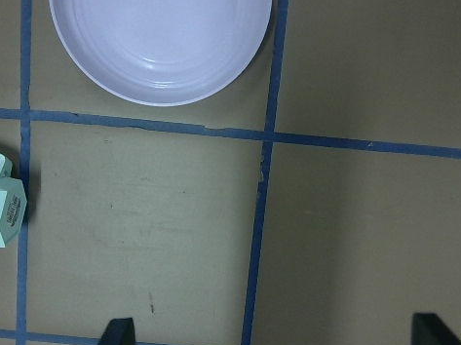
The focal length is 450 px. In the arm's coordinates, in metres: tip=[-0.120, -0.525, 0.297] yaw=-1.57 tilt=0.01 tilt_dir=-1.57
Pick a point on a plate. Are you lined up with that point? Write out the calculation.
Plate: at (160, 10)
Going straight down, the gripper lands at: (246, 186)
Offset right in the picture ≈ -0.080 m
Offset up in the picture ≈ 0.172 m
Picture right, in the arm's axes = (cos(yaw), sin(yaw)) = (cos(-1.57), sin(-1.57)) = (0.001, -1.000)
Picture up, in the arm's axes = (-sin(yaw), cos(yaw)) = (1.000, 0.001)
Move = offset right × picture right + offset up × picture up = -0.080 × (0.001, -1.000) + 0.172 × (1.000, 0.001) = (0.172, 0.080) m
New position = tip + move = (-0.120, -0.525) + (0.172, 0.080) = (0.052, -0.445) m
Distance to move = √(0.172² + 0.080²) = 0.190 m
Lined up (within 0.02 m)? 0.190 ≥ 0.02, so no
